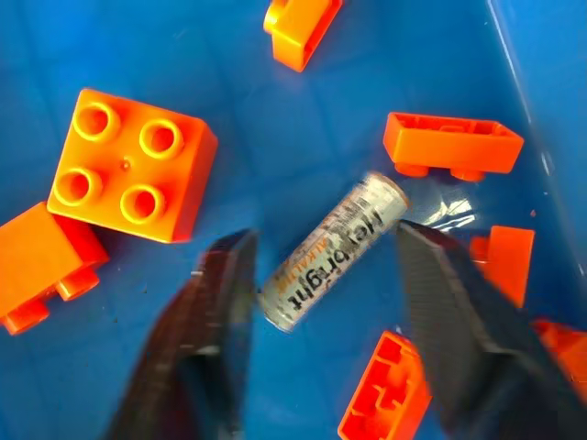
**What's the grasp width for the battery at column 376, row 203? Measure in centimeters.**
1.3 cm

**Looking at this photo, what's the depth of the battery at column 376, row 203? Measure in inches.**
3.5 in

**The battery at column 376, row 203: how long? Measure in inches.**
1.8 in

